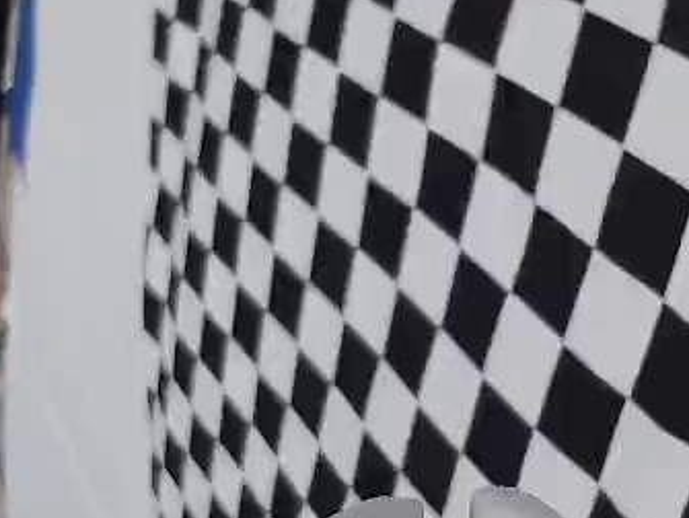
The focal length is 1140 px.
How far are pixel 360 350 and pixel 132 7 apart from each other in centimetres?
20.6

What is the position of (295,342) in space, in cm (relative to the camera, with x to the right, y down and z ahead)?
(-1.4, 2.3, 31.8)

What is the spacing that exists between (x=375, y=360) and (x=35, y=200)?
1.140 feet

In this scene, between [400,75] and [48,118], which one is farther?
[48,118]

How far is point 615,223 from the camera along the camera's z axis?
0.652 feet

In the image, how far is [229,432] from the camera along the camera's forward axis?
365 millimetres

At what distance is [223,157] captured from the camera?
1.159 feet

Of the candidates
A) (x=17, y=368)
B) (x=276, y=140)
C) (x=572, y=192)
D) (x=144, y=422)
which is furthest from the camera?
(x=17, y=368)

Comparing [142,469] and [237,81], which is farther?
[142,469]

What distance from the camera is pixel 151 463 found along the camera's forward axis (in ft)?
1.446

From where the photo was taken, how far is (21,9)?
59.0 centimetres

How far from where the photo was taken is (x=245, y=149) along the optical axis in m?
0.337

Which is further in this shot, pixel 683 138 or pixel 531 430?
pixel 531 430

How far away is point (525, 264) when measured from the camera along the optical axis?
0.223m

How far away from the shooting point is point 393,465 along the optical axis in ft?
0.898

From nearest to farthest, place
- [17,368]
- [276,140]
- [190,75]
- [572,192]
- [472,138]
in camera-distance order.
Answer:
[572,192]
[472,138]
[276,140]
[190,75]
[17,368]

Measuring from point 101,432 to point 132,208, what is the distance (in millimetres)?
116

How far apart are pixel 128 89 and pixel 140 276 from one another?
0.074 metres

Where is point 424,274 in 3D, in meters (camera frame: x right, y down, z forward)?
(0.018, 0.003, 0.257)

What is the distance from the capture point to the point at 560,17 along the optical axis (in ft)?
0.686

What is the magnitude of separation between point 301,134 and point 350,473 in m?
0.092

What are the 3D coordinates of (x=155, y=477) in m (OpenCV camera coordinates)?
(-0.076, 0.087, 0.439)

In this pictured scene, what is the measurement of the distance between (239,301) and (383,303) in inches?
3.39
